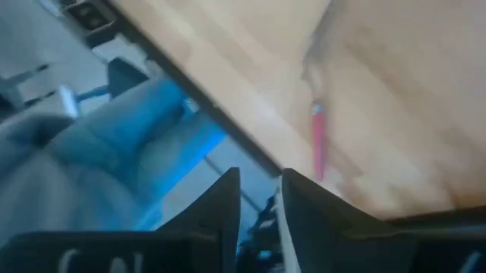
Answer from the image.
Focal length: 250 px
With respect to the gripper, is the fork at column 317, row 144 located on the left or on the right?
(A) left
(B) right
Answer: B
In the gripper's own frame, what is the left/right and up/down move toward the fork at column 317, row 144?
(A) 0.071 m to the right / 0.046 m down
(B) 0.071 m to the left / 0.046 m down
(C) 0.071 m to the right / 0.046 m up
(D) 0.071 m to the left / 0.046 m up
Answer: A
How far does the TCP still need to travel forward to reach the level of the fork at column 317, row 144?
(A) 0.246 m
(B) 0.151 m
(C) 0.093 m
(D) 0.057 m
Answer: B
